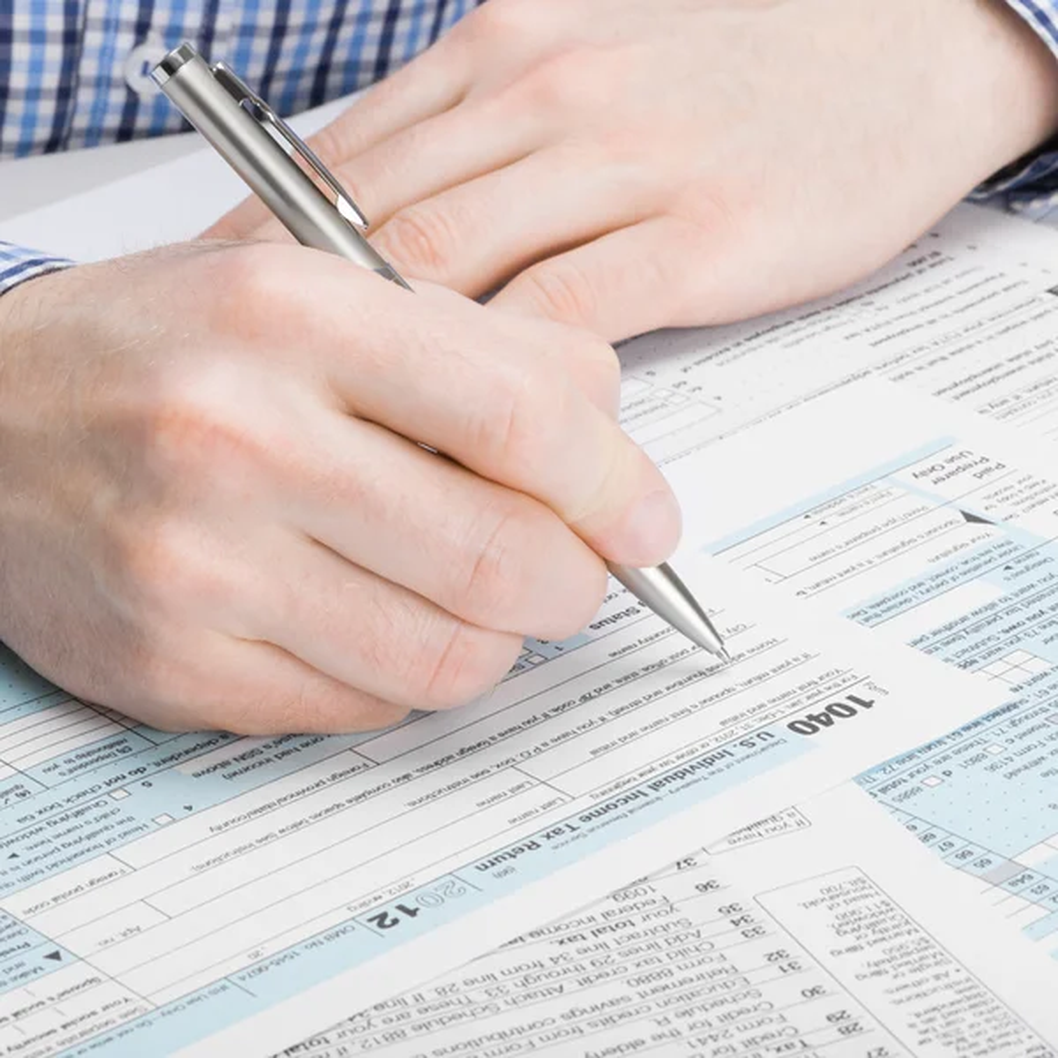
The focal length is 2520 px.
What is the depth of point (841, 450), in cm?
46.4
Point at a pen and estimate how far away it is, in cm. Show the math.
Location: (348, 238)
Edges: (173, 53), (723, 656)
Size in pixels = √((723 - 173)² + (656 - 53)²) = 816 px
Actual size ≈ 13.1 cm
Distance = focal length × actual size / size in pixels = 2520 × 13.1 / 816 = 40.5 cm
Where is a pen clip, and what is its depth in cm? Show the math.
Location: (290, 141)
Edges: (216, 64), (367, 224)
Size in pixels = √((367 - 216)² + (224 - 64)²) = 220 px
Actual size ≈ 3.7 cm
Distance = focal length × actual size / size in pixels = 2520 × 3.7 / 220 = 42.4 cm
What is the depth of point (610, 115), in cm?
51.6
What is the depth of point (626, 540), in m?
0.390
